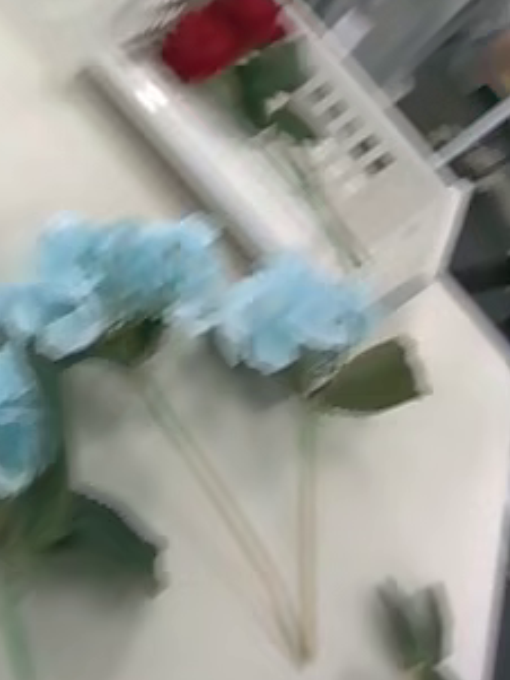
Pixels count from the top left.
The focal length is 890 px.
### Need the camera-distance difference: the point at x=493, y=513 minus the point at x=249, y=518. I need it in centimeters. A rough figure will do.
27 cm

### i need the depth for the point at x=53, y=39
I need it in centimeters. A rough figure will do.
75 cm

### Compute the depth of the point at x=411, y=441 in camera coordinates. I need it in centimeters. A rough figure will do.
84 cm

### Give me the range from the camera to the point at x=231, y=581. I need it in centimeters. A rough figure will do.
56 cm

